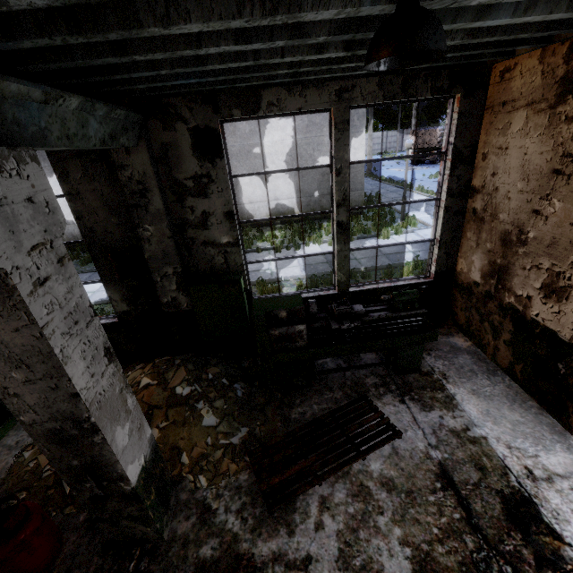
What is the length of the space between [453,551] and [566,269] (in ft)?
11.3

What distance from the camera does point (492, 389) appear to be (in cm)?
453

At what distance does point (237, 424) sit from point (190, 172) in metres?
3.96

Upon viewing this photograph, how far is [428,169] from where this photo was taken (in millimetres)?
28391

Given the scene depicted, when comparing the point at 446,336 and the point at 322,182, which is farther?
the point at 322,182

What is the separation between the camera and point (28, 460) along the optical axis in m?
4.20

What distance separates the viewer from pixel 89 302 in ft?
7.84

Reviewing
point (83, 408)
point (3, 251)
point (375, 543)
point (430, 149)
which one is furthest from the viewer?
point (430, 149)

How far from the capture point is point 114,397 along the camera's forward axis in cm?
256

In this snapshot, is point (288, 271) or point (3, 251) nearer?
point (3, 251)

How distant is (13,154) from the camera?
6.05ft

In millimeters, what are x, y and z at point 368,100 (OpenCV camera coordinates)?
(1231, -2791, 4305)

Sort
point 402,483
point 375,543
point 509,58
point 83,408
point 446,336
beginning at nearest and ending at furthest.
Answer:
point 83,408 → point 375,543 → point 402,483 → point 509,58 → point 446,336

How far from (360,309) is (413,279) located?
2082mm

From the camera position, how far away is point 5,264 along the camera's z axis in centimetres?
169

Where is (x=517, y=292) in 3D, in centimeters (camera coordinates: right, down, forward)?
(349, 9, 432)

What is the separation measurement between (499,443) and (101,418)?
183 inches

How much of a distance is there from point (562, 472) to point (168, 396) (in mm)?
5151

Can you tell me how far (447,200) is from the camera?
5090 mm

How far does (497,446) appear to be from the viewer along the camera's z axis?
3.73 metres

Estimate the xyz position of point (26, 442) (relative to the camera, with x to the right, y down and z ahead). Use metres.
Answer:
(-4.08, 2.45, 4.50)

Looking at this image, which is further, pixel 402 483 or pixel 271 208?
pixel 271 208

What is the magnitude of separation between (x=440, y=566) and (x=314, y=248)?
9462 mm
